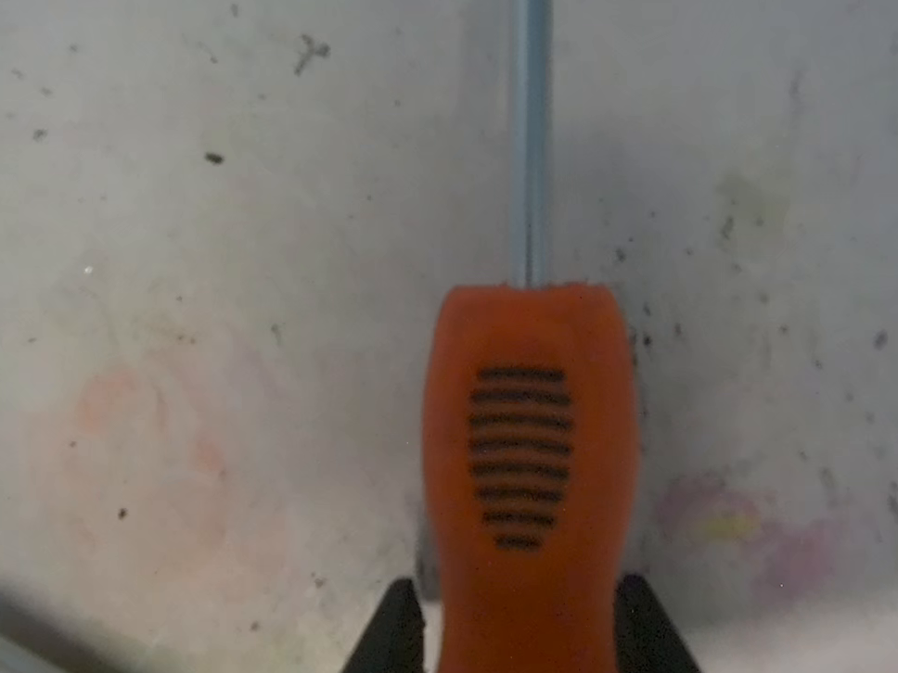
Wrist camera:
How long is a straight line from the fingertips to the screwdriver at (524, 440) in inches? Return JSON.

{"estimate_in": 1.6}

